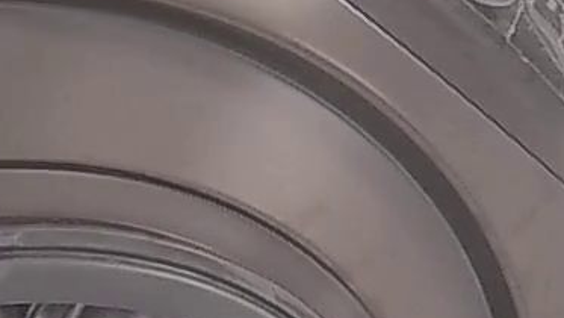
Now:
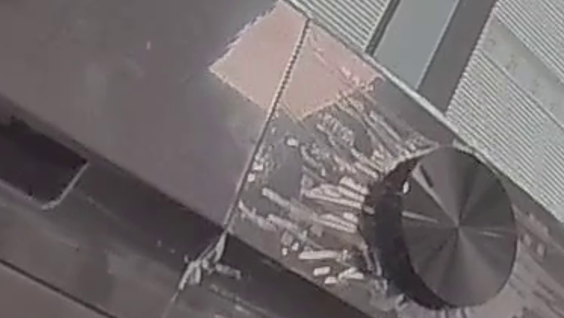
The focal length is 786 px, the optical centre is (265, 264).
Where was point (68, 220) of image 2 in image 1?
out of view
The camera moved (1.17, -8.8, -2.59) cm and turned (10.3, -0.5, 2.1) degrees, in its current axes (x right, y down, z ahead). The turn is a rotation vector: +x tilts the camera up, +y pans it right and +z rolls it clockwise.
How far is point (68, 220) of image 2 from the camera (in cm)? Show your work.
Match in image 1: out of view, so can't triangulate
Depth ≈ 22.6 cm
